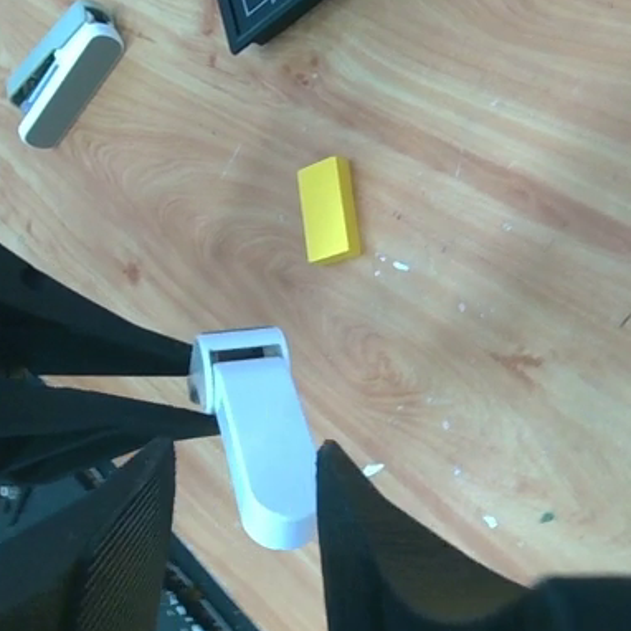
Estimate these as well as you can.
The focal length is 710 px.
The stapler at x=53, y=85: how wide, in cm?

5.5 centimeters.

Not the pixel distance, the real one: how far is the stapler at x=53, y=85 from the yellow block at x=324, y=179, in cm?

23.9 centimeters.

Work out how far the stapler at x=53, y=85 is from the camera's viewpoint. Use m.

0.487 meters.

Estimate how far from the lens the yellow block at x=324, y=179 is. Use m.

0.359 meters.

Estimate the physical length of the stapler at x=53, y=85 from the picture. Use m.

0.105 meters.

